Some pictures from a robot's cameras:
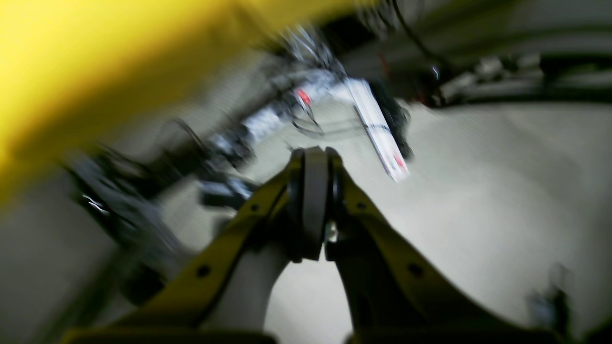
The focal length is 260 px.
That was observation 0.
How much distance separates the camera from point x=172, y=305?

roughly 5.4 centimetres

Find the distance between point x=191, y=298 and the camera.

roughly 5.6 centimetres

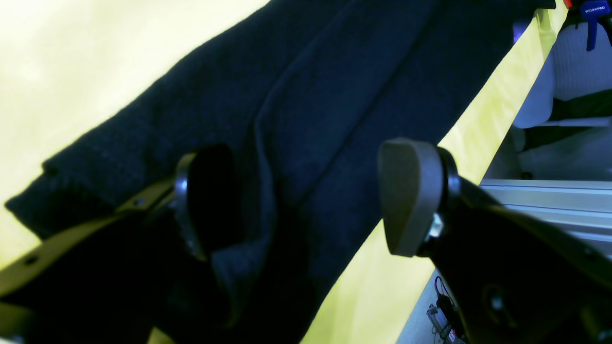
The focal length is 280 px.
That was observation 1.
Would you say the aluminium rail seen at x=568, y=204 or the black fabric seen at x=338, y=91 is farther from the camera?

the aluminium rail

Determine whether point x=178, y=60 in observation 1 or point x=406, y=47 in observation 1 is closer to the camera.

point x=178, y=60 in observation 1

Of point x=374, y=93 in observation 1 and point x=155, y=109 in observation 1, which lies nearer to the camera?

point x=155, y=109 in observation 1

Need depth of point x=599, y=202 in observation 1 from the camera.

roughly 24.4 centimetres

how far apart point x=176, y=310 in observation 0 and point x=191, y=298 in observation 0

roughly 0.3 centimetres

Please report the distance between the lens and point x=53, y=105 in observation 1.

roughly 11.7 centimetres

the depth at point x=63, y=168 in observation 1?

roughly 10.4 centimetres

